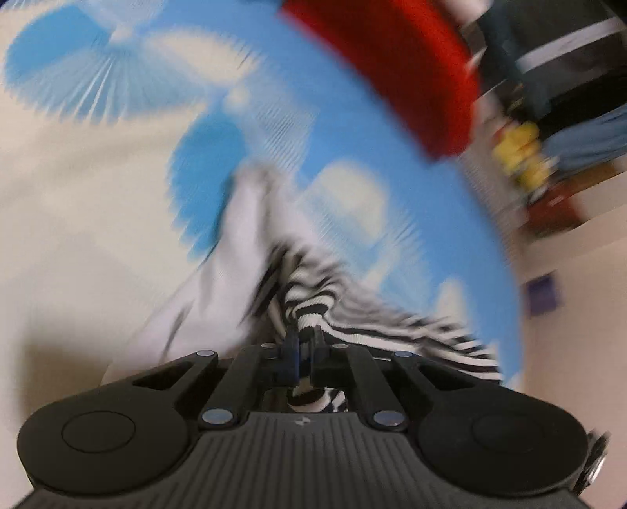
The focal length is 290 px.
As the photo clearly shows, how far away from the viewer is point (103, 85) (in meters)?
0.19

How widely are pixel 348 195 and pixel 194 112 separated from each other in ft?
0.74

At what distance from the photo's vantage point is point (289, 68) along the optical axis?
1.301 feet

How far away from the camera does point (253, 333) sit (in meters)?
0.22

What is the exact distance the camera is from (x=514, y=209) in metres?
1.18

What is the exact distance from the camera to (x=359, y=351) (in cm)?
10.2

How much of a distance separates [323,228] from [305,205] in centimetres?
3.3

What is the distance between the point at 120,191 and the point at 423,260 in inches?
18.16

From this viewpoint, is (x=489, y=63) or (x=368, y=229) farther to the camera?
(x=489, y=63)

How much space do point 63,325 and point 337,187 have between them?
343 millimetres

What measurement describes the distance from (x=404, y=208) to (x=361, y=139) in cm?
14.3

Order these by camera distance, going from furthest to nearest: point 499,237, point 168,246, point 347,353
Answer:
point 499,237, point 168,246, point 347,353

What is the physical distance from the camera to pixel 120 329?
16.7cm

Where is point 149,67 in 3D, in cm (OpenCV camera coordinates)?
(-17.0, -21.1, 22.9)

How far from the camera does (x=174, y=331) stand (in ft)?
0.62

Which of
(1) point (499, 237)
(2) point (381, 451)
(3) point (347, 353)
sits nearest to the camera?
(2) point (381, 451)

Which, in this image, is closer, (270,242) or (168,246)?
(168,246)

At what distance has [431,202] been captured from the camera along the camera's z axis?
0.59 meters

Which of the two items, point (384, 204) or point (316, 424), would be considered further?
point (384, 204)

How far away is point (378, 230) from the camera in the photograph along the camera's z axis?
412 mm

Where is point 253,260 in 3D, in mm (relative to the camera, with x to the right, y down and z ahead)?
(-43, 0, 239)

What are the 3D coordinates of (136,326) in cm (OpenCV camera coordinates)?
(-11.8, 4.6, 17.6)

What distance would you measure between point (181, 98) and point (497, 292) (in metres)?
0.95
